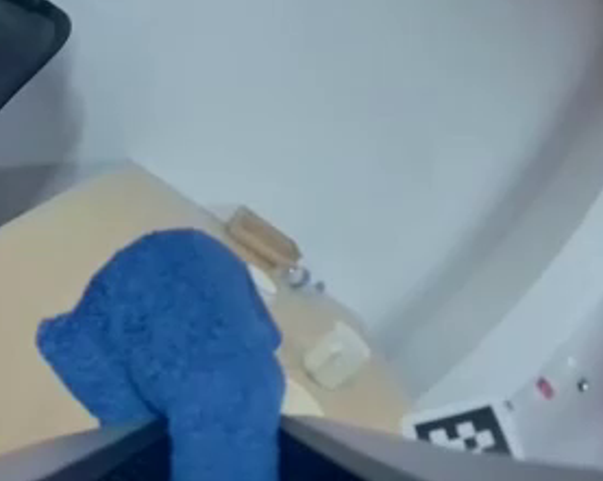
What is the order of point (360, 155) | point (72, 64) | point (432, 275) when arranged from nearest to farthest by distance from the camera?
1. point (72, 64)
2. point (360, 155)
3. point (432, 275)

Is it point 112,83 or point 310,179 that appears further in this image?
point 310,179

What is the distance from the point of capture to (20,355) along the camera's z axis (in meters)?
0.192

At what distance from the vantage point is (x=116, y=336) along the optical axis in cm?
9.2

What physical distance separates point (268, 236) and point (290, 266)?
0.375 feet

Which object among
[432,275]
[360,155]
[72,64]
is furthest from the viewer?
[432,275]

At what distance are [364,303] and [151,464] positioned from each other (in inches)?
49.57

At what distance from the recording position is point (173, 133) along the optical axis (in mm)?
894

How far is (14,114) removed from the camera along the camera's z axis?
71.3 centimetres

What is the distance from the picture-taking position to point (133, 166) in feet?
2.784

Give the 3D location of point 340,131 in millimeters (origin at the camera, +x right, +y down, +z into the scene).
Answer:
(130, -339, 1035)

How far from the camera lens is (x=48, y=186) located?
821 millimetres

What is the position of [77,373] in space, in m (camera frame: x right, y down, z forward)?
(-0.075, 0.047, 0.089)

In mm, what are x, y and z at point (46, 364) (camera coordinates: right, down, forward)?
(-207, 106, 206)

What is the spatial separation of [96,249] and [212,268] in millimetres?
391

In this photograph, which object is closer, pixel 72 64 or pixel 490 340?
pixel 72 64

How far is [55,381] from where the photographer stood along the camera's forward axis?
0.662ft

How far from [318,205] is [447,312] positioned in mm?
731

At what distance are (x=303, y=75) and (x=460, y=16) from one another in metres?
0.602

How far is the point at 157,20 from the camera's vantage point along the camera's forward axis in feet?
2.531

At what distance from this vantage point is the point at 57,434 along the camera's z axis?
17.0cm

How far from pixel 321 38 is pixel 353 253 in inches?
27.92

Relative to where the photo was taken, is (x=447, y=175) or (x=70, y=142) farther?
(x=447, y=175)
